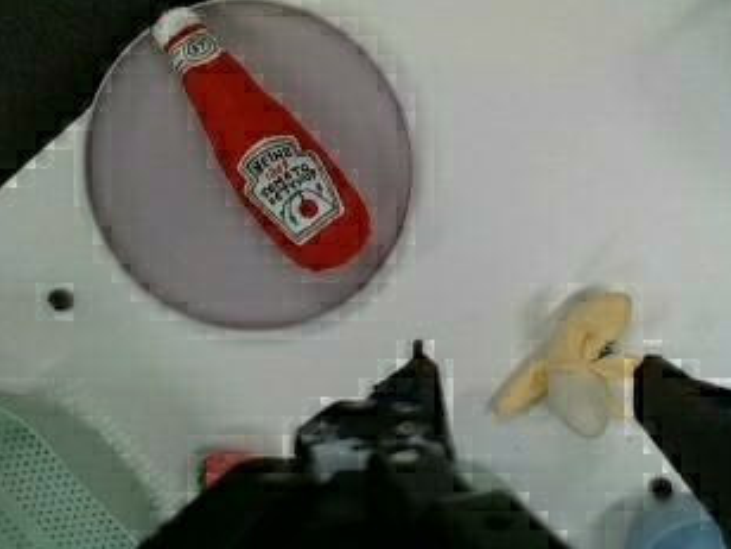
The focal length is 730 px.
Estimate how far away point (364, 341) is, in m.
0.554
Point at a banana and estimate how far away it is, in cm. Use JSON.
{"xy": [570, 364], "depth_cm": 54.8}
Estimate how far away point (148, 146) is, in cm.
55.0
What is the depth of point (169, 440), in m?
0.543
